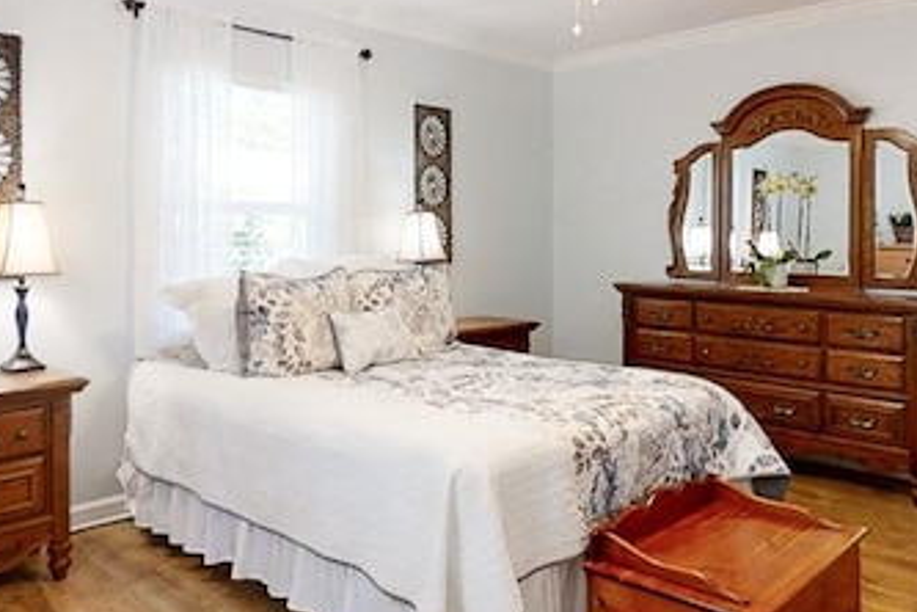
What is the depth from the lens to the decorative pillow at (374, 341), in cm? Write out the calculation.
Edge pixels: (336, 352), (413, 334)
True size across the line of sight ≈ 31.5 cm
Apparent size = √((413 - 336)² + (352 - 334)²) = 79 px
Focal length ≈ 840 px
Depth = focal length × true size / apparent size = 840 × 31.5 / 79 = 334.9 cm
